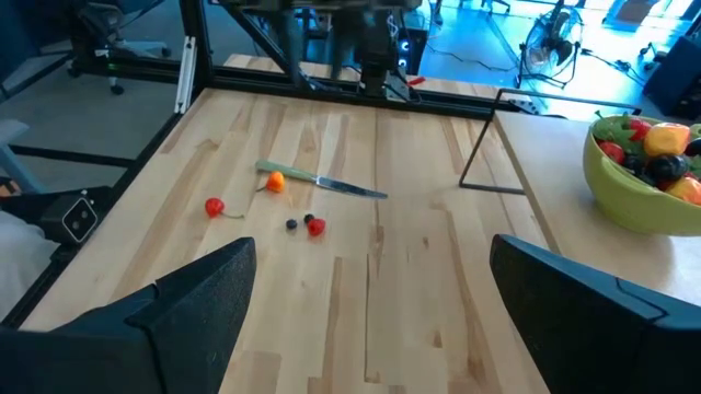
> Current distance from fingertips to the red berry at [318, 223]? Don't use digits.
thirty-nine centimetres
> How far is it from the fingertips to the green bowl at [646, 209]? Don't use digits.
thirty-one centimetres
